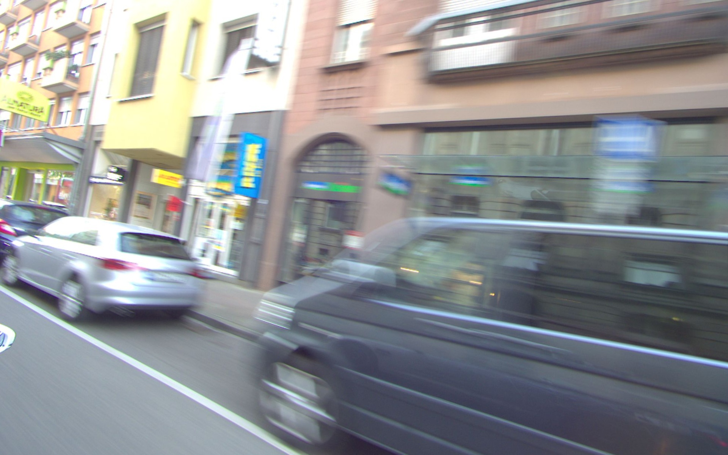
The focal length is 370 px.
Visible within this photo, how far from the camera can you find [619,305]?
202cm

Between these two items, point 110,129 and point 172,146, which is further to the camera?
point 110,129

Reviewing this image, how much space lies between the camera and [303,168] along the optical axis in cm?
1028

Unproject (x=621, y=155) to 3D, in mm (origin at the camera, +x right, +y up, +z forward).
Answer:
(2706, 838, 3952)

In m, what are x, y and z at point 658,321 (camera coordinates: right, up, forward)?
(1.50, -0.41, 1.92)

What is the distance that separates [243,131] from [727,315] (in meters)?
9.86

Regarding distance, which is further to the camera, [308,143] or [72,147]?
[72,147]

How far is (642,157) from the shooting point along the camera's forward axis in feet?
12.6

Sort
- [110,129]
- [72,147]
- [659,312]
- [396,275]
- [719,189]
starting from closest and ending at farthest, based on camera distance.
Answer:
[659,312], [396,275], [719,189], [110,129], [72,147]

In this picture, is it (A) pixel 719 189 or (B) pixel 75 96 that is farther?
(B) pixel 75 96

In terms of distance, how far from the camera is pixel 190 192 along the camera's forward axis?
40.5 ft

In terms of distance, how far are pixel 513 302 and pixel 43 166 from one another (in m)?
24.0

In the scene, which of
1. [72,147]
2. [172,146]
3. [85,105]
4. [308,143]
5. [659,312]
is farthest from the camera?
[85,105]

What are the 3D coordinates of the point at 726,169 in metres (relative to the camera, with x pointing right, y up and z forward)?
(5.12, 0.93, 5.31)

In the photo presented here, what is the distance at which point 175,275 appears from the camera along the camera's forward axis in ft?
18.4

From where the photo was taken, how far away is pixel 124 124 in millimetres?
12725

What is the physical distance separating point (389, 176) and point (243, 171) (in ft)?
15.5

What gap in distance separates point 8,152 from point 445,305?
24416mm

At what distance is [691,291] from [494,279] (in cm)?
95

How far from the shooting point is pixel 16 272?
6557mm

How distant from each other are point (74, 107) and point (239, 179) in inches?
537

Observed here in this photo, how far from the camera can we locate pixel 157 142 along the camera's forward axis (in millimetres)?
11647

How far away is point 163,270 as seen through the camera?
5.49 metres
